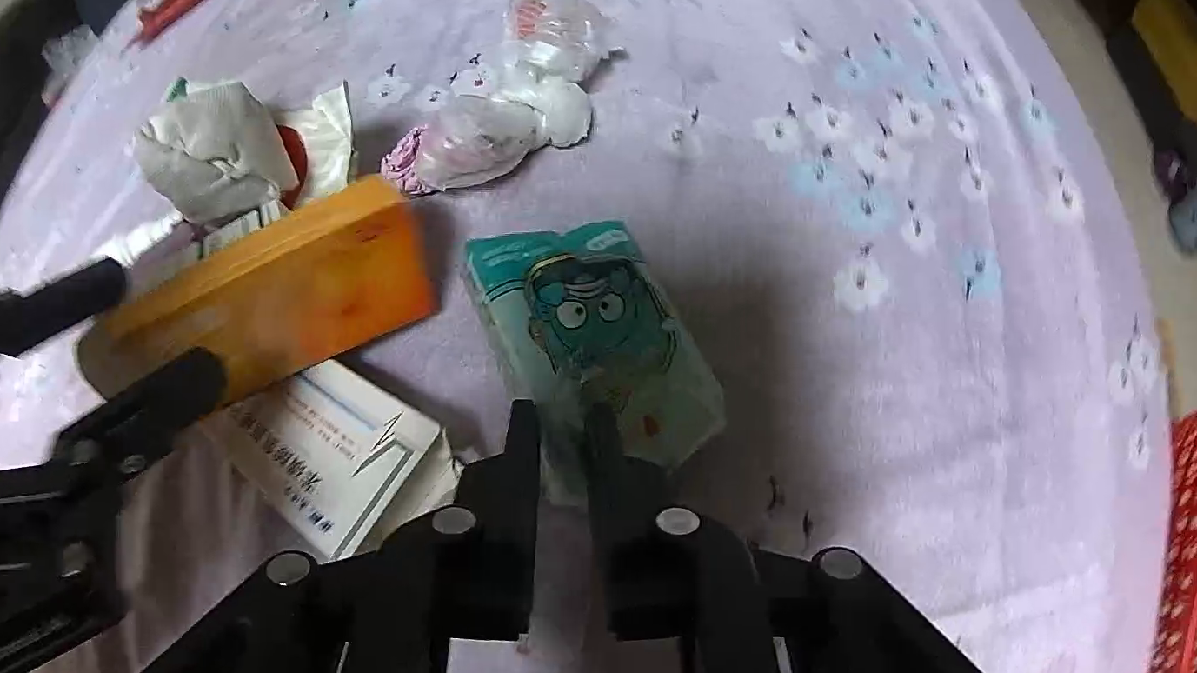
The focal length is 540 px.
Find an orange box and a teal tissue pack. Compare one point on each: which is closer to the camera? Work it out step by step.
Orange box: at (335, 276), depth ≈ 15.0 cm
Teal tissue pack: at (581, 328), depth ≈ 12.4 cm
Depths: 12.4 < 15.0
Closer to the camera: teal tissue pack
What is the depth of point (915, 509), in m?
0.123
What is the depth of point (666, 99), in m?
0.206
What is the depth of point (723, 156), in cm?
18.9
